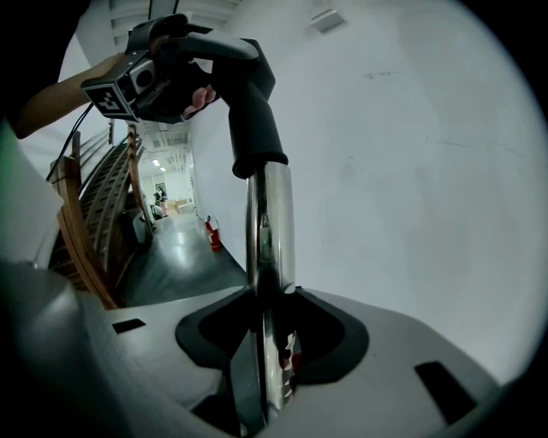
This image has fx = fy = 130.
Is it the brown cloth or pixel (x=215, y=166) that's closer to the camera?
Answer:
The camera can't see the brown cloth from here.
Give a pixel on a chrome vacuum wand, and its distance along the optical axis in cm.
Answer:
(x=271, y=230), 8.9 cm
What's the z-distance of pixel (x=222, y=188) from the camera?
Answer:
Approx. 107.9 cm
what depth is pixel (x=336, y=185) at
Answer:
Approx. 30.3 cm
